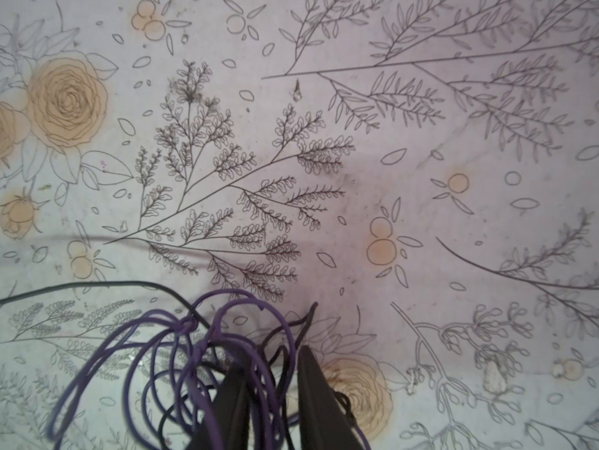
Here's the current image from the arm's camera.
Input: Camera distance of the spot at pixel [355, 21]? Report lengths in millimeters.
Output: Approx. 110 mm
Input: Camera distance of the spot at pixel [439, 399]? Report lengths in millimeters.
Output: Approx. 121 mm
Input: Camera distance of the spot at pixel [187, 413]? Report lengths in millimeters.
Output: Approx. 112 mm
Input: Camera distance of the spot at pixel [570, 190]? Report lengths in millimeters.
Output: Approx. 118 mm
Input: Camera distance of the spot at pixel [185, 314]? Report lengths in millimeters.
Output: Approx. 113 mm
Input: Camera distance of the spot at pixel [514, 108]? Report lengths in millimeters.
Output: Approx. 115 mm
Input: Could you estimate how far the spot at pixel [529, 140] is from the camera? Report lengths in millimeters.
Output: Approx. 116 mm
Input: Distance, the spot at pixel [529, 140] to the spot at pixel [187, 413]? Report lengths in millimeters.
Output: Approx. 187 mm
